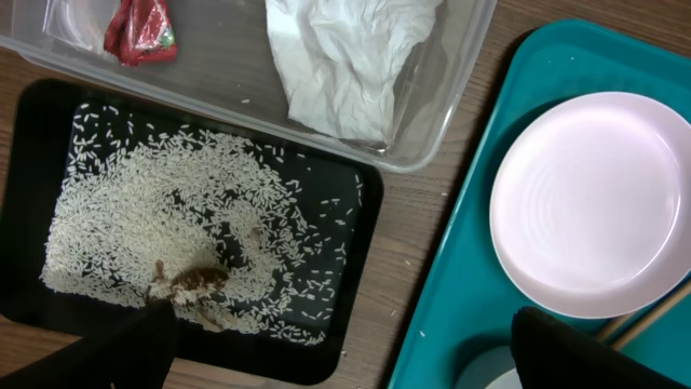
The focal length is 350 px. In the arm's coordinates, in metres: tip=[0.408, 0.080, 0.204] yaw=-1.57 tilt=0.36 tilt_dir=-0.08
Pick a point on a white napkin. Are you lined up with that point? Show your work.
White napkin: pixel (343, 41)
Spot straight below the gripper: (338, 212)
Offset right in the image ≈ 0.003 m
Offset up in the image ≈ 0.130 m
Image right, in the arm's axes = (cos(yaw), sin(yaw)) = (cos(-1.57), sin(-1.57)) = (0.001, -1.000)
Image up, in the arm's axes = (-sin(yaw), cos(yaw)) = (1.000, 0.001)
Move = offset right × image right + offset up × image up = 0.003 × (0.001, -1.000) + 0.130 × (1.000, 0.001) = (0.130, -0.003) m
Goal = tip + move = (0.408, 0.080) + (0.130, -0.003) = (0.538, 0.077) m
Length of the move = √(0.130² + (-0.003)²) = 0.130 m
Lined up (within 0.02 m)? 0.130 ≥ 0.02, so no
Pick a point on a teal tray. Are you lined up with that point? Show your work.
Teal tray: pixel (577, 59)
Spot straight below the gripper: (338, 212)
Offset right in the image ≈ 0.199 m
Offset up in the image ≈ 0.130 m
Image right, in the arm's axes = (cos(yaw), sin(yaw)) = (cos(-1.57), sin(-1.57)) = (0.001, -1.000)
Image up, in the arm's axes = (-sin(yaw), cos(yaw)) = (1.000, 0.001)
Move = offset right × image right + offset up × image up = 0.199 × (0.001, -1.000) + 0.130 × (1.000, 0.001) = (0.130, -0.199) m
Goal = tip + move = (0.408, 0.080) + (0.130, -0.199) = (0.538, -0.119) m
Length of the move = √(0.130² + (-0.199)²) = 0.238 m
Lined up (within 0.02 m)? 0.238 ≥ 0.02, so no
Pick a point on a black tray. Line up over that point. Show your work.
Black tray: pixel (70, 313)
Spot straight below the gripper: (338, 212)
Offset right in the image ≈ -0.234 m
Offset up in the image ≈ -0.091 m
Image right, in the arm's axes = (cos(yaw), sin(yaw)) = (cos(-1.57), sin(-1.57)) = (0.001, -1.000)
Image up, in the arm's axes = (-sin(yaw), cos(yaw)) = (1.000, 0.001)
Move = offset right × image right + offset up × image up = -0.234 × (0.001, -1.000) + (-0.091) × (1.000, 0.001) = (-0.091, 0.234) m
Goal = tip + move = (0.408, 0.080) + (-0.091, 0.234) = (0.317, 0.314) m
Length of the move = √((-0.091)² + 0.234²) = 0.251 m
Lined up already (within 0.02 m)? 0.251 ≥ 0.02, so no
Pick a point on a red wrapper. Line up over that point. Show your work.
Red wrapper: pixel (140, 38)
Spot straight below the gripper: (338, 212)
Offset right in the image ≈ -0.149 m
Offset up in the image ≈ 0.134 m
Image right, in the arm's axes = (cos(yaw), sin(yaw)) = (cos(-1.57), sin(-1.57)) = (0.001, -1.000)
Image up, in the arm's axes = (-sin(yaw), cos(yaw)) = (1.000, 0.001)
Move = offset right × image right + offset up × image up = -0.149 × (0.001, -1.000) + 0.134 × (1.000, 0.001) = (0.134, 0.149) m
Goal = tip + move = (0.408, 0.080) + (0.134, 0.149) = (0.542, 0.229) m
Length of the move = √(0.134² + 0.149²) = 0.200 m
Lined up already (within 0.02 m)? 0.200 ≥ 0.02, so no
